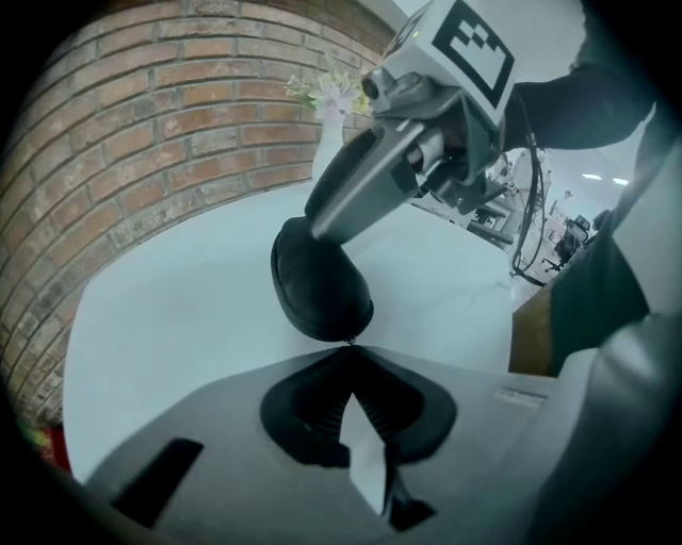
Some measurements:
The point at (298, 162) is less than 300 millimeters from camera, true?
No.

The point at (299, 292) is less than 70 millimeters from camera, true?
No.

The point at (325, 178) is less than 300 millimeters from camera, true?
Yes.

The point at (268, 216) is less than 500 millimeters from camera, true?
Yes.

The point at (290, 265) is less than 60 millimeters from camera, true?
No.

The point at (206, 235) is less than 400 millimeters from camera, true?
Yes.

